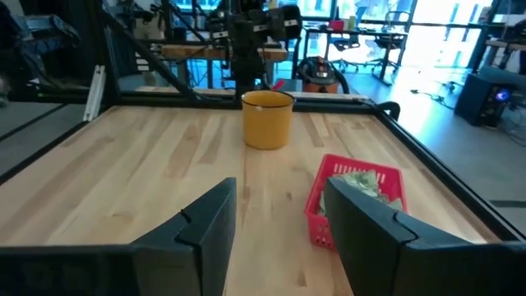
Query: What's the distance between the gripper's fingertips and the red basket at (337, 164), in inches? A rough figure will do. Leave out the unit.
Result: 13
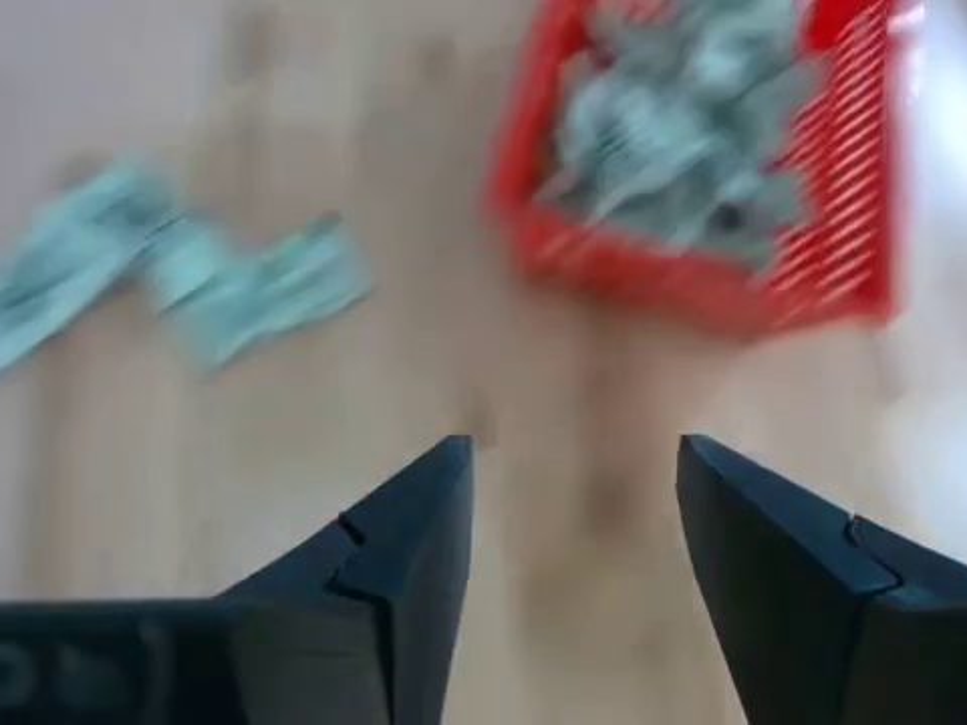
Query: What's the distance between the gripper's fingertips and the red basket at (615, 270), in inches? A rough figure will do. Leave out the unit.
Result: 3
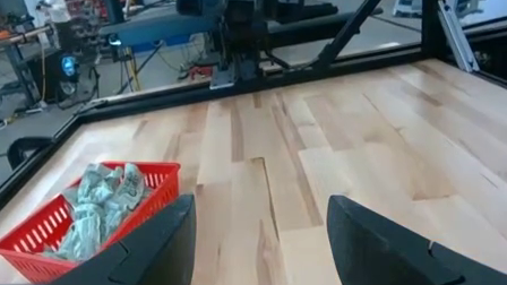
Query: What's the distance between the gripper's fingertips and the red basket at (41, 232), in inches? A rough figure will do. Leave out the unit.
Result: 11
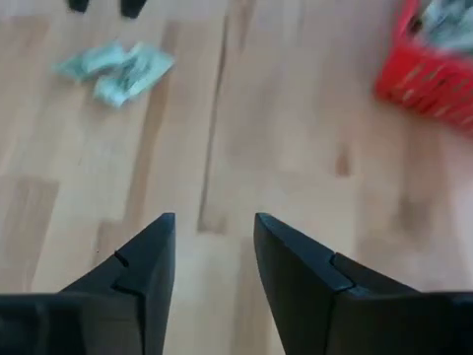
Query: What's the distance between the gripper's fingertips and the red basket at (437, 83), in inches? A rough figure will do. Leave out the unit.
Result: 6
